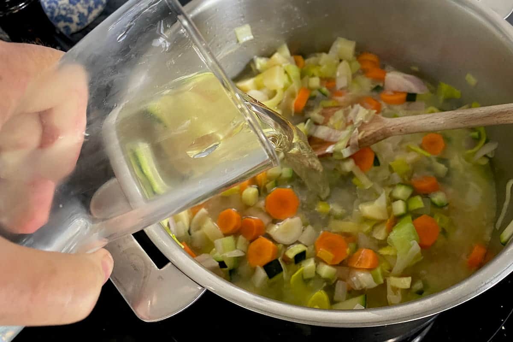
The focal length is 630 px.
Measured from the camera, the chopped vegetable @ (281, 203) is 0.435m away.
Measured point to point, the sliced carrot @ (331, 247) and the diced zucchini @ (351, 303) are 0.042m apart.
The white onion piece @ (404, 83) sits 0.478m from the camera.
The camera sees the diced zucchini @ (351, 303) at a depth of 0.385m.
